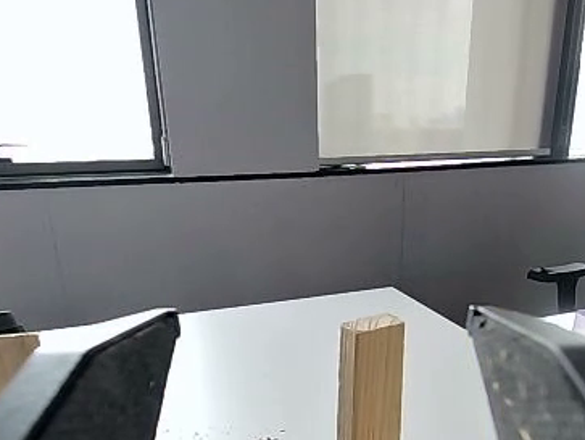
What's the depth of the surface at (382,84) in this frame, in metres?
1.771 metres

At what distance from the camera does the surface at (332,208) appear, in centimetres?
163.0 centimetres

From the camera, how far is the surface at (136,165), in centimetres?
157.3 centimetres

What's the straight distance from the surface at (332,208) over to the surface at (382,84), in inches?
19.2 inches

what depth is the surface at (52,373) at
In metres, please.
0.071 metres

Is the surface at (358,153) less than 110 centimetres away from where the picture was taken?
no

